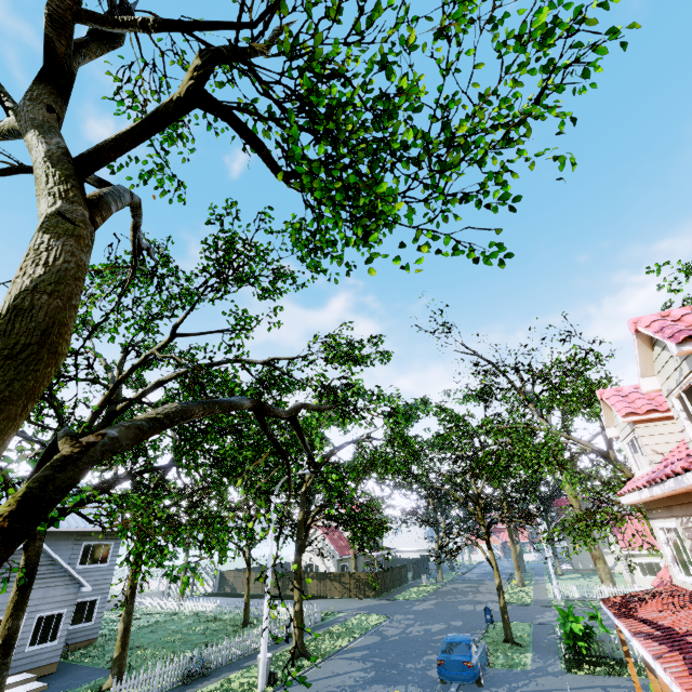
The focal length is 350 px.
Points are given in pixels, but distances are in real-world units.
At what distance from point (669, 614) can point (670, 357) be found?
5781 mm

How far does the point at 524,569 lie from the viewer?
5084cm

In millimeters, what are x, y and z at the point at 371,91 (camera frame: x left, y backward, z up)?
(-313, -4262, 3136)

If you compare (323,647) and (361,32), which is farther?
(323,647)

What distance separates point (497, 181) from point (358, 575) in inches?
1639

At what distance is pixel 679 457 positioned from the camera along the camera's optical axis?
7.34 m

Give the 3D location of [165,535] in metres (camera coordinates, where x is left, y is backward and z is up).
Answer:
(4.83, -9.29, -5.09)

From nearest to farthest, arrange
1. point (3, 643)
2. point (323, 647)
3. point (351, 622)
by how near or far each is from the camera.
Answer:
point (3, 643), point (323, 647), point (351, 622)

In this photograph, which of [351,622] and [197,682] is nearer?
[197,682]

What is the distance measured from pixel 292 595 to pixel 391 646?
22636 millimetres

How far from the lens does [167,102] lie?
341 centimetres

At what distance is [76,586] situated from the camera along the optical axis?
60.1ft

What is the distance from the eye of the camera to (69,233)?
8.81 feet

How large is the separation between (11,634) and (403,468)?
1448 centimetres

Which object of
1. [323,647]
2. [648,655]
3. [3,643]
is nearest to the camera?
[648,655]

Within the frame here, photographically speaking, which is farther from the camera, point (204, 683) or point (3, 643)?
point (204, 683)

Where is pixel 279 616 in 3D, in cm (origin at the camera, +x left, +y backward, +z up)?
(524, -2725, -2133)

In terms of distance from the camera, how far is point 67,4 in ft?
12.1

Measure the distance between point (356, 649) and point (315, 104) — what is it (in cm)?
2543

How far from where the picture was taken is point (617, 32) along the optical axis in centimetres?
370

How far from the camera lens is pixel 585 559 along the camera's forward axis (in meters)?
48.1

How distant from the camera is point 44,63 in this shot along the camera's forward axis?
11.9 ft

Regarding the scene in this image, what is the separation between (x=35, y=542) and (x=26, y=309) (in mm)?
11347
